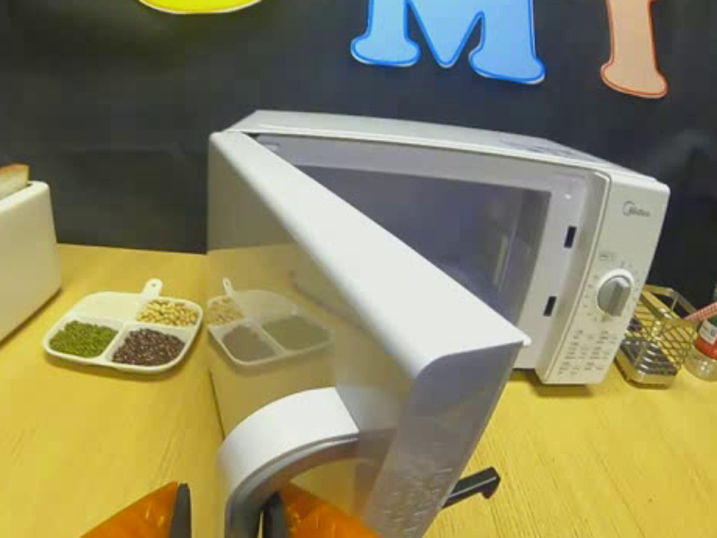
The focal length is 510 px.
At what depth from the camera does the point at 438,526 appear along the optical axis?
31.1cm

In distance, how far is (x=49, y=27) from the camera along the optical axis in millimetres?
649

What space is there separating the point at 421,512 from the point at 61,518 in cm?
26.2

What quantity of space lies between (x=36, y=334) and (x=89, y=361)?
10.4 centimetres

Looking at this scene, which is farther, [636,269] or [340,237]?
[636,269]

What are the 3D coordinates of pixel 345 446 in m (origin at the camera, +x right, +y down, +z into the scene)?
(-0.002, 0.052, 0.125)

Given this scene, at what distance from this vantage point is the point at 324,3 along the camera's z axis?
726mm

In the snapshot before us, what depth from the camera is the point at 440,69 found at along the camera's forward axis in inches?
31.04

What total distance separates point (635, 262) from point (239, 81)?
25.20 inches

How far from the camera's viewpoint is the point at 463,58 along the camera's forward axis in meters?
0.785

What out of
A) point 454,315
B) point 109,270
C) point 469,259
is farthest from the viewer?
point 109,270

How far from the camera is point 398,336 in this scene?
0.370ft

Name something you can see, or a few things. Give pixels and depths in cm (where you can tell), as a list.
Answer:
- door handle (254, 501): 11.9 cm
- microwave door (374, 329): 11.9 cm
- wire basket (658, 337)

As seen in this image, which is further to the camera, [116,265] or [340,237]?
[116,265]

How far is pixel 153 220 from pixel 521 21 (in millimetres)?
762

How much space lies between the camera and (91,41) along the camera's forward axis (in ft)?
2.224

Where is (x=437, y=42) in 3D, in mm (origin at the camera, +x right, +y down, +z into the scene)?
(153, -424, 771)

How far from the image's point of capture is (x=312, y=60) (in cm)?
75.8
